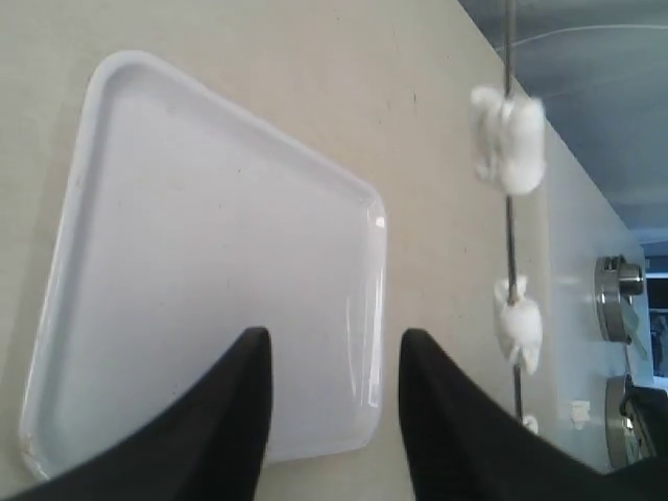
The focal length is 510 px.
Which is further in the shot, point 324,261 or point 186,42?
point 324,261

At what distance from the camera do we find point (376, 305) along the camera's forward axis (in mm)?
408

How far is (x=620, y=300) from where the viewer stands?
1135mm

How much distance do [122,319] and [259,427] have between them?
0.15 meters

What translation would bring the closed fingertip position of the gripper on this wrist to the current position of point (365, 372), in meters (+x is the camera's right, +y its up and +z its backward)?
(0.024, -0.078, -0.271)

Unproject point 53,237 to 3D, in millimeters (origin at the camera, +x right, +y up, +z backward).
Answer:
(-117, -4, -217)

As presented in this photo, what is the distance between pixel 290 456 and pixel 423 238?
256 mm

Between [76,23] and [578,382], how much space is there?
0.97 meters

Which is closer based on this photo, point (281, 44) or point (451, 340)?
point (281, 44)

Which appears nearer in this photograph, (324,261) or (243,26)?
(243,26)

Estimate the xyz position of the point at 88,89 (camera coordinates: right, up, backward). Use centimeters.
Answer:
(-11.0, 6.2, -23.4)

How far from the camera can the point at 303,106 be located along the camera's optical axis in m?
0.37

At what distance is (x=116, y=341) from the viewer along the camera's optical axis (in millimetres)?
232

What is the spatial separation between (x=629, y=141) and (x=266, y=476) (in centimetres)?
121.9

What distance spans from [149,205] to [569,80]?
951 millimetres

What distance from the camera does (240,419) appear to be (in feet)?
0.28

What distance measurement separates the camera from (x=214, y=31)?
306 millimetres

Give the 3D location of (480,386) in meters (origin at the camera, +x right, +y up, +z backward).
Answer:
(0.166, -0.179, -0.579)

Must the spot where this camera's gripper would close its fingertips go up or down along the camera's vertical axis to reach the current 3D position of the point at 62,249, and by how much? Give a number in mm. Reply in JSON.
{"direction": "up", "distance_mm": 22}

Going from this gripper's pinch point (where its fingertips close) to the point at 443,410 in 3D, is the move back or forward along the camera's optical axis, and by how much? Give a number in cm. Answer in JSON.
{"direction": "back", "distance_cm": 3.7}

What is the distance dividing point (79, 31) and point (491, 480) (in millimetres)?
250

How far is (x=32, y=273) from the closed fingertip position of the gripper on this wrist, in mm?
152

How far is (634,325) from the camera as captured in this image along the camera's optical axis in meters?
1.20

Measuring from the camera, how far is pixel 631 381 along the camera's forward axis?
48.22 inches

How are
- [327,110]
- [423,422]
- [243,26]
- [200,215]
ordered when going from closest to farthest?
[423,422] → [200,215] → [243,26] → [327,110]

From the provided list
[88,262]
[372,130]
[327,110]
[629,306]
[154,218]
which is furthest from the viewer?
[629,306]

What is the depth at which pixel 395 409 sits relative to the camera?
42.3 centimetres
